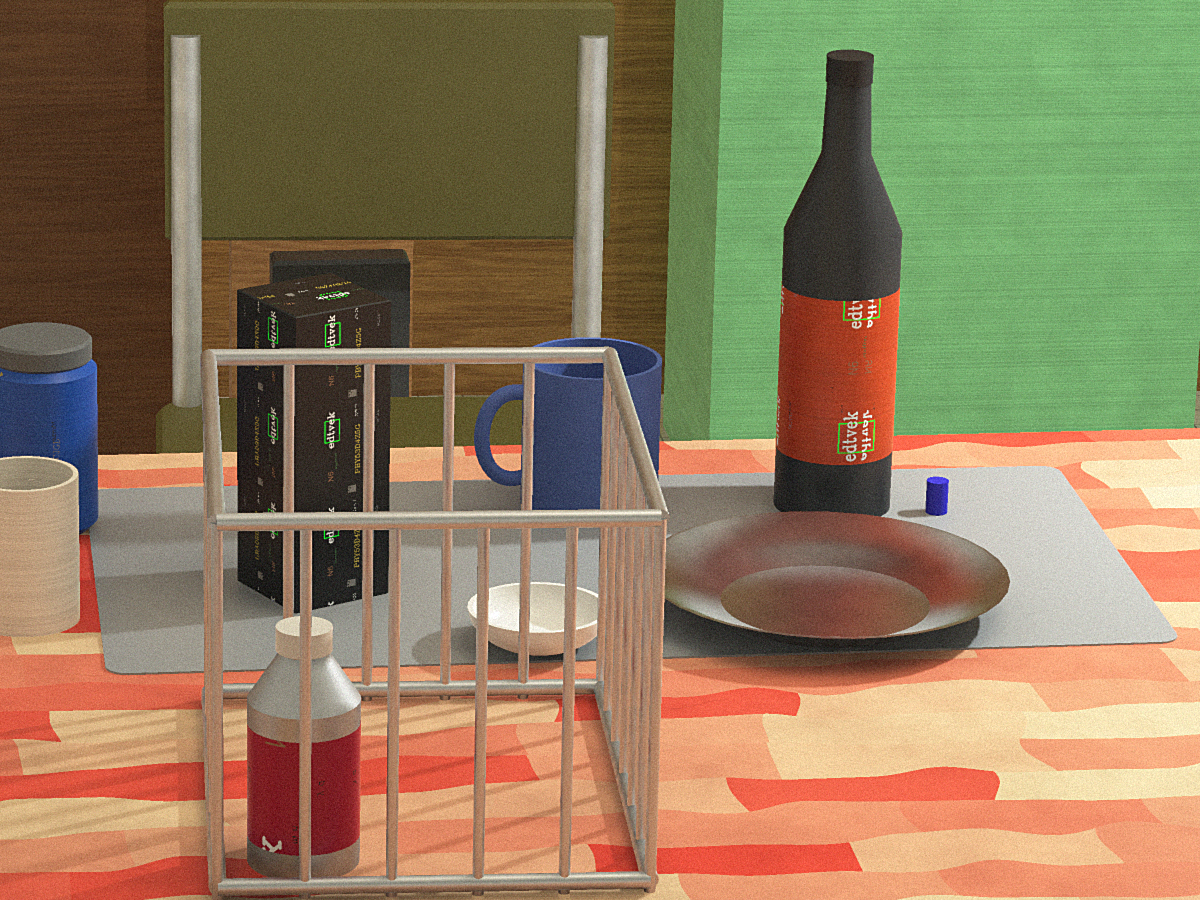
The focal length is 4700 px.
Estimate, in the real 3D scene, the distance from the mug at (38, 546) to the bottle at (283, 760). I need it in m. Answer: 0.4 m
how about the bottle at (283, 760), is it farther than 4.7 m from the camera Answer: nope
please estimate depth for the spot at pixel (342, 705)
I need it in m. Answer: 2.5 m
Measure how far the spot at pixel (850, 191) and the cap at (937, 496) are from each other. I need it in m. Answer: 0.2 m
Measure the spot at pixel (726, 834) to the box at (316, 433), straight line. I need it in m. Answer: 0.4 m
